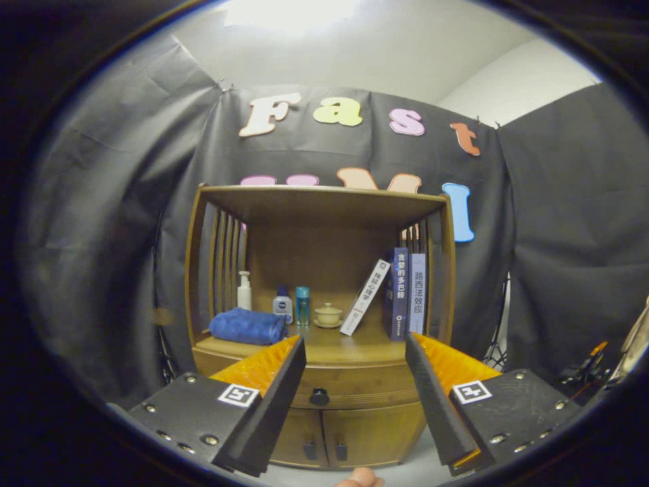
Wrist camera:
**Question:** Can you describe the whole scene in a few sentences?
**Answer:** A wooden cabinet with an open shelf stands in front of black fabric, with colourful cut-out letters on the fabric. The shelf holds a folded blue cloth, some bottles, a small lidded pot and a few books, one of them leaning. Two dark gripper jaws with orange parts and black-and-white markers reach in from the bottom.

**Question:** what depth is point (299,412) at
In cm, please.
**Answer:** Its depth is about 31.0 cm.

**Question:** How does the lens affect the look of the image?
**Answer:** It gives a rounded, fisheye view with dark corners.

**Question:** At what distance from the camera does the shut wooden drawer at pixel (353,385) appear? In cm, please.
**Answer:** I'd say 34.6 cm.

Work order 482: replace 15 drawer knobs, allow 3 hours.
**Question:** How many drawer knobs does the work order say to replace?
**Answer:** 15 drawer knobs

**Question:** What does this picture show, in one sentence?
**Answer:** It shows a gripper's two jaws in front of a wooden cabinet whose open shelf holds household items and books.

